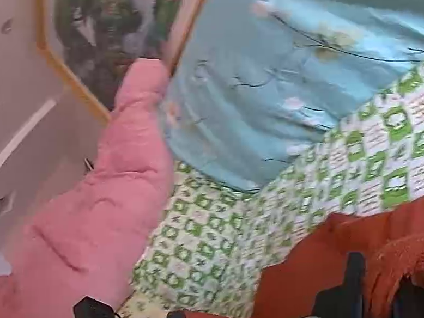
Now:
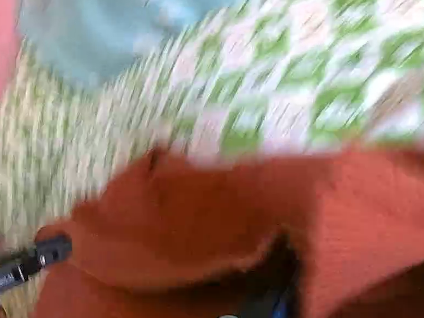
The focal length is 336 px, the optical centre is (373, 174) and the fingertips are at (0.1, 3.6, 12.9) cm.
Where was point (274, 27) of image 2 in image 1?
[397, 116]
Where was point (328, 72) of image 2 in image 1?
out of view
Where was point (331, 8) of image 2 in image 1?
out of view
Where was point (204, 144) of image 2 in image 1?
[369, 205]
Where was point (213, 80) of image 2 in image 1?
[364, 162]
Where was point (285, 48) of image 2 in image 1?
[409, 129]
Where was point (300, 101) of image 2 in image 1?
out of view
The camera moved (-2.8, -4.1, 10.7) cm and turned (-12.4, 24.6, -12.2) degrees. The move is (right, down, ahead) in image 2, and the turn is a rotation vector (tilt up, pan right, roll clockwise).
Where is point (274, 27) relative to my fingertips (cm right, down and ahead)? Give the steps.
In image 1: (397, 116)
Lens distortion: too large to triangulate
Depth by eye ≈ 26.8 cm
Right of the camera ≈ -8.8 cm
Down from the camera ≈ -13.1 cm
Offset = (right, down, depth) - fingertips = (-8.8, -13.1, 26.8) - (0.1, 3.6, 12.9) = (-8.9, -16.7, 13.9) cm
Would the fingertips close on that exact spot? no
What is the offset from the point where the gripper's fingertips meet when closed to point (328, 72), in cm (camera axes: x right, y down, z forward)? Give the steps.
In image 1: out of view, so can't triangulate
Depth by eye ≈ 24.2 cm
Right of the camera ≈ -3.4 cm
Down from the camera ≈ -7.7 cm
Offset = (right, down, depth) - fingertips = (-3.4, -7.7, 24.2) - (0.1, 3.6, 12.9) = (-3.5, -11.3, 11.3) cm
Would the fingertips close on that exact spot? no
